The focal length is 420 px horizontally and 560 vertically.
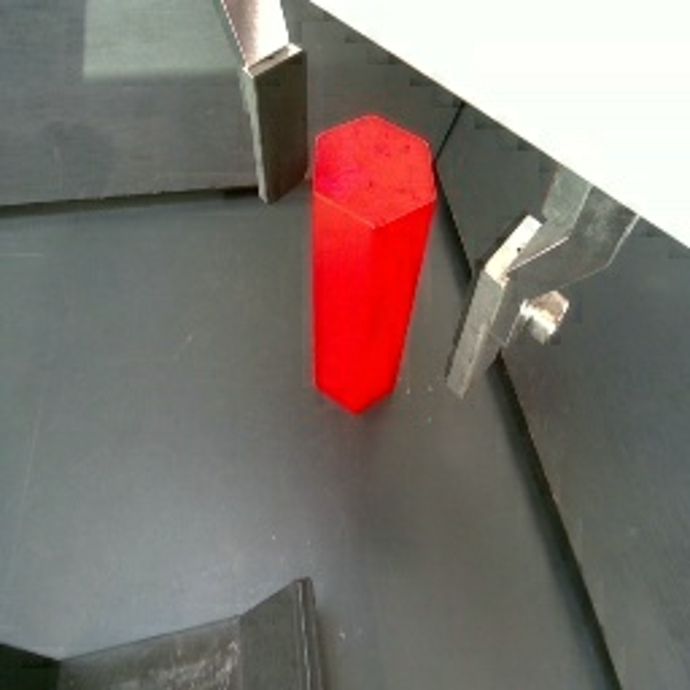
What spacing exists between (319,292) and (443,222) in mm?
148

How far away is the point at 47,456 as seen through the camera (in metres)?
0.208

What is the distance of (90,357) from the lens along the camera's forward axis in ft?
0.768

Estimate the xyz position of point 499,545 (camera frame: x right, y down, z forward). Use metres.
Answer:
(0.077, 0.070, 0.199)

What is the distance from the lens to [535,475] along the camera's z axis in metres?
0.214

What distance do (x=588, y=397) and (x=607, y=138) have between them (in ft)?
0.518

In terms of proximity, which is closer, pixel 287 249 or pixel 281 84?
pixel 281 84

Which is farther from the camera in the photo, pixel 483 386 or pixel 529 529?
pixel 483 386

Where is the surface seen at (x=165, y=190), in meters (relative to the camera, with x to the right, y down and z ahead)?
(-0.115, -0.080, 0.283)

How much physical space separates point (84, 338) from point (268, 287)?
0.350 feet

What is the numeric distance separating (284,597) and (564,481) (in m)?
0.135

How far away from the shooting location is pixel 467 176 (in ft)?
0.926

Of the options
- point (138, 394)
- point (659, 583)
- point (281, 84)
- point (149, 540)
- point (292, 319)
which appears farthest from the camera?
point (292, 319)

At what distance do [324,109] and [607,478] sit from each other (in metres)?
0.234

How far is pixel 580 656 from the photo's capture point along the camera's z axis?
18.0 cm

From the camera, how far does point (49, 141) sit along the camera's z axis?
26.8cm

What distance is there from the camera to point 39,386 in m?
0.224

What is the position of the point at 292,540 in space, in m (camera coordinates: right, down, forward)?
(-0.021, 0.067, 0.196)

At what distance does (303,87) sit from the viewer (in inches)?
5.15

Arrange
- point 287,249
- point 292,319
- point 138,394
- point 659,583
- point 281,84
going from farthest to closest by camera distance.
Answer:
point 287,249, point 292,319, point 138,394, point 659,583, point 281,84

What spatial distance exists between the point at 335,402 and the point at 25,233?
0.727 feet

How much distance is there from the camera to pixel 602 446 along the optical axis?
0.625 feet

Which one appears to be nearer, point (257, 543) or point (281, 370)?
point (257, 543)
